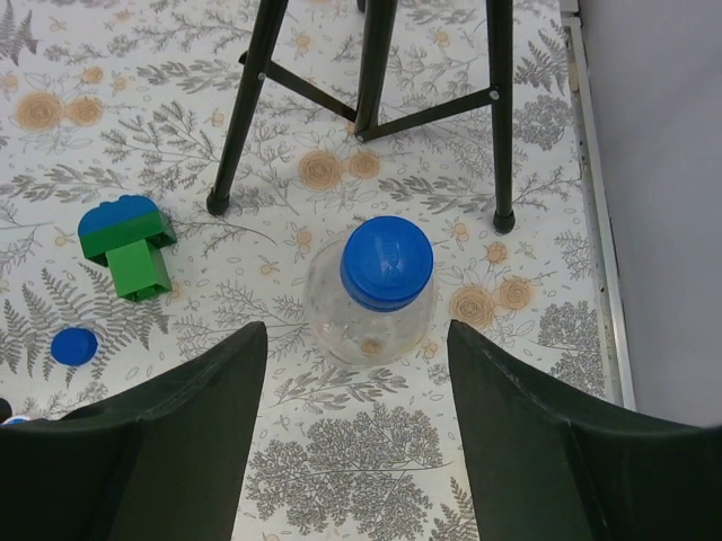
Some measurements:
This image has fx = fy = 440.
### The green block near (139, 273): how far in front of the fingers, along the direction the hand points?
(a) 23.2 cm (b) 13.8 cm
b

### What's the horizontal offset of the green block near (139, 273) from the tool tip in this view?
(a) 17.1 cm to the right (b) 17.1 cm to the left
b

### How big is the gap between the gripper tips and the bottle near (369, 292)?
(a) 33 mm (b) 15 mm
b

